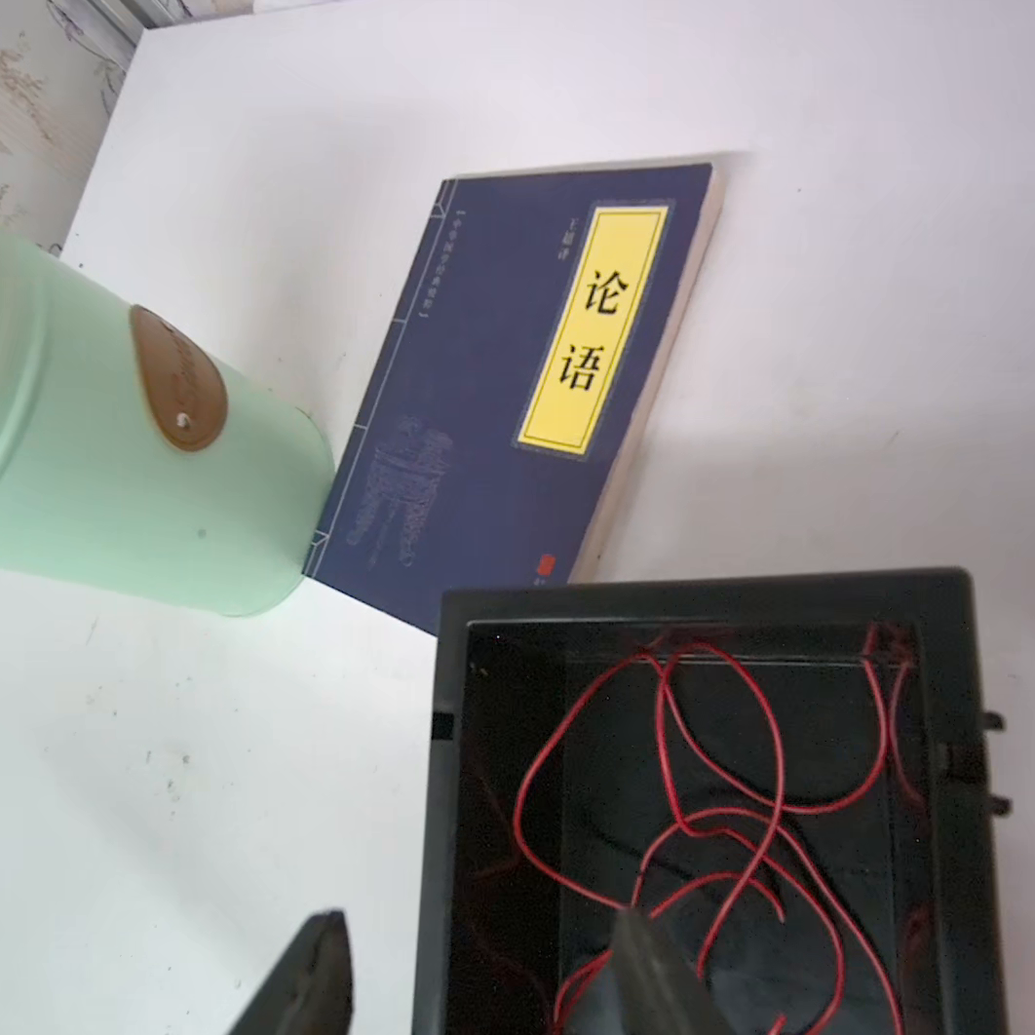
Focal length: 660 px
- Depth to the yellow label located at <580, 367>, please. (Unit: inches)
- ~9.9 in
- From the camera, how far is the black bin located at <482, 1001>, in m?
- ~0.174 m
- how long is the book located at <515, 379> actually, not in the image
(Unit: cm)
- ~18.4 cm
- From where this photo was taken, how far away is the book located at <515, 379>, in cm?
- ~26.4 cm
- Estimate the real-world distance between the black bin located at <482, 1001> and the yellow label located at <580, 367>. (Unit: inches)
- ~7.8 in
